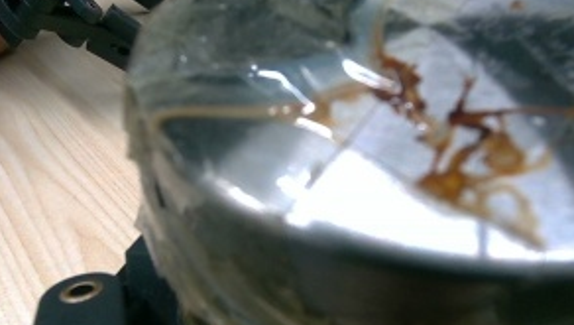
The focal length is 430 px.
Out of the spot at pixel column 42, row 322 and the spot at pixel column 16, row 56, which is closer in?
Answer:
The spot at pixel column 42, row 322 is nearer.
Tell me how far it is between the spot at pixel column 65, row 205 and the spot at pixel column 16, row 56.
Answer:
About 13.4 centimeters, straight-line.
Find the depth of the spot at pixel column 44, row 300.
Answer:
Looks like 6.8 centimeters.
